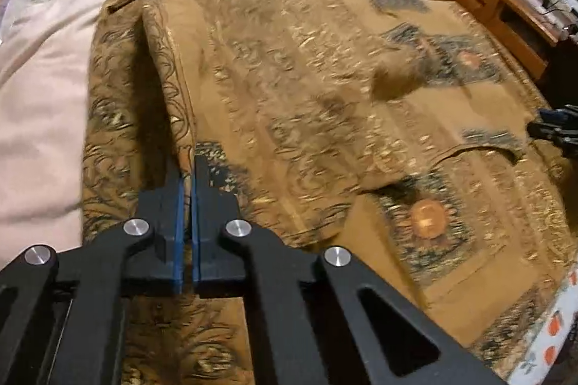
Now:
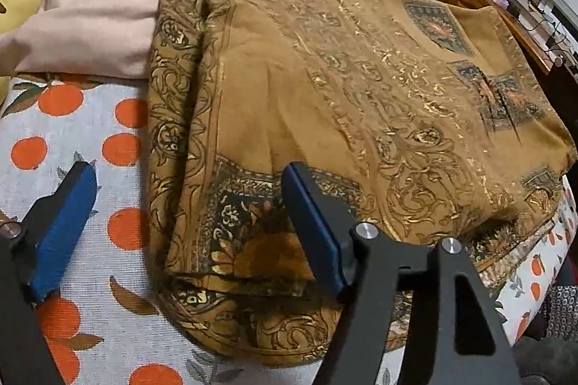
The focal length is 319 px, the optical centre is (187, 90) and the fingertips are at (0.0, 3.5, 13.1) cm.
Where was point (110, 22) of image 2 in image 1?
[30, 227]
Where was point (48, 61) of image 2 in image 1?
out of view
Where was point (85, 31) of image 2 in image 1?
[4, 246]
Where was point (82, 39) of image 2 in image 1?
[3, 257]
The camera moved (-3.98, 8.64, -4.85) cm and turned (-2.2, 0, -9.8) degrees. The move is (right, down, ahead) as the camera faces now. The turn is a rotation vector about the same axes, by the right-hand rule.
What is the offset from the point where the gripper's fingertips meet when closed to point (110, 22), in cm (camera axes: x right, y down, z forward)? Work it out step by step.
Match in image 1: (30, 227)
Lens distortion: too large to triangulate
Estimated depth ≈ 17.8 cm
Right of the camera ≈ -4.4 cm
Down from the camera ≈ -4.0 cm
From the fingertips = (right, down, depth) - fingertips = (-4.4, -4.0, 17.8) - (0.0, 3.5, 13.1) = (-4.4, -7.5, 4.7) cm
Would closing now pinch that exact spot? no
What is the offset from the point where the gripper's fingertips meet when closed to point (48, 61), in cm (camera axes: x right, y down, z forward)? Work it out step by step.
Match in image 1: out of view, so can't triangulate
Estimated depth ≈ 16.6 cm
Right of the camera ≈ -7.8 cm
Down from the camera ≈ -1.6 cm
From the fingertips = (right, down, depth) - fingertips = (-7.8, -1.6, 16.6) - (0.0, 3.5, 13.1) = (-7.8, -5.1, 3.5) cm
Would closing now pinch that exact spot? no
